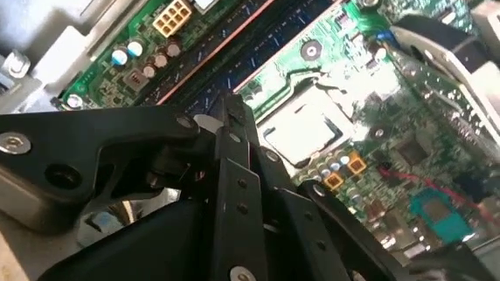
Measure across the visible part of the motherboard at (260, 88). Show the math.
Real span ≈ 20.2 cm
Edges: (67, 88), (483, 88)
Span in the image = 483 - 67 = 416 px
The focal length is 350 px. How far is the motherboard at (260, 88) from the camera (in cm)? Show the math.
Distance from the camera = focal length * real span / span in the image = 350 * 20.2 / 416 = 17.0 cm
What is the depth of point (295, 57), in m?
0.195
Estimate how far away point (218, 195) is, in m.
0.083
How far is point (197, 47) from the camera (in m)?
0.180
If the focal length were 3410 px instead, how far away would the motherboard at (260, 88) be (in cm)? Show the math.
Distance from the camera = focal length * real span / span in the image = 3410 * 20.2 / 416 = 165.6 cm
